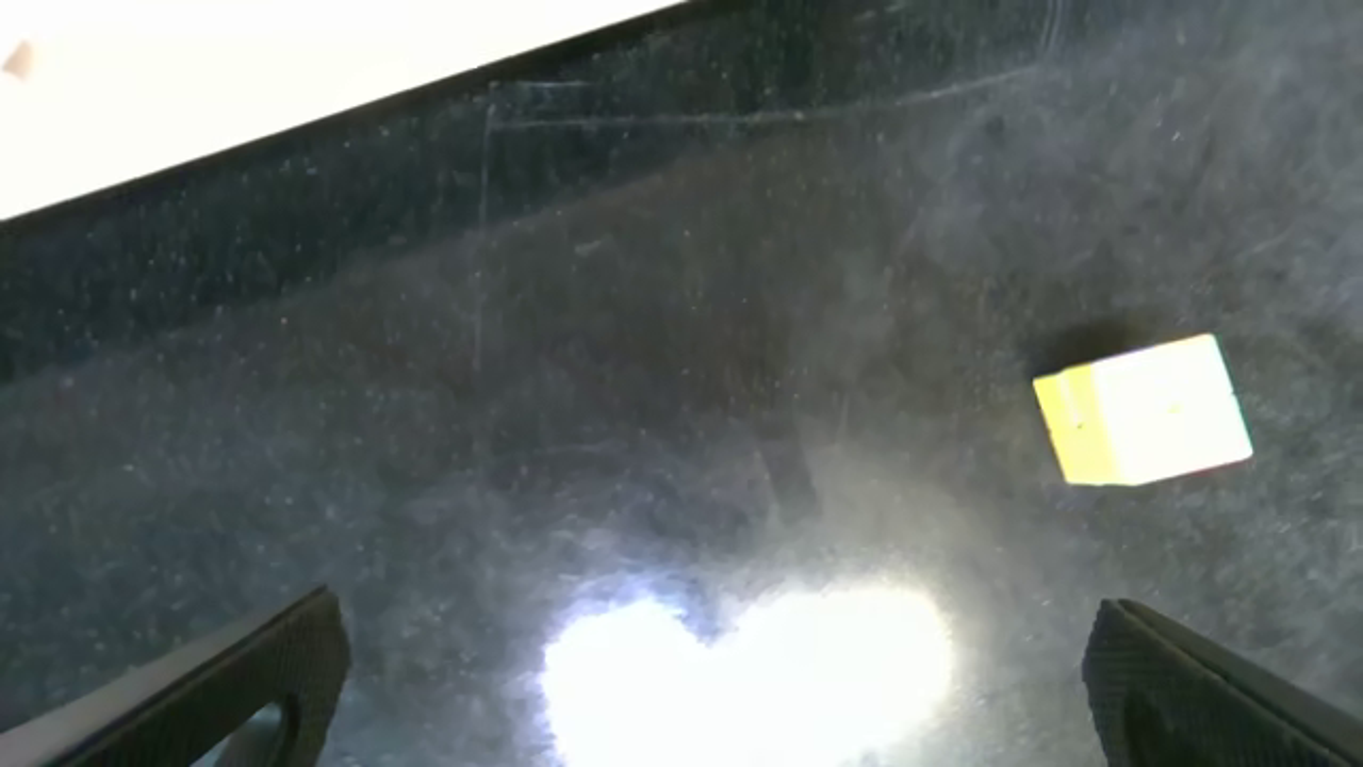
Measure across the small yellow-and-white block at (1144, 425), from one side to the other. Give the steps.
Actual size ~ 5.1 cm
Edges: (1126, 354), (1159, 480)
Size in the image = sqrt((1159 - 1126)**2 + (480 - 354)**2) = 130 px
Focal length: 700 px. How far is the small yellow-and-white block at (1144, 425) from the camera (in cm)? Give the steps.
Depth = focal length * actual size / size in the image = 700 * 5.1 / 130 = 27.5 cm
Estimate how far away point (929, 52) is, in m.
0.341
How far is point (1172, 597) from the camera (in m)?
0.315
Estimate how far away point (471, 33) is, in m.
0.252
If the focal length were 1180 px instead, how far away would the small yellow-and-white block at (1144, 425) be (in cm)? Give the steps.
Depth = focal length * actual size / size in the image = 1180 * 5.1 / 130 = 46.3 cm
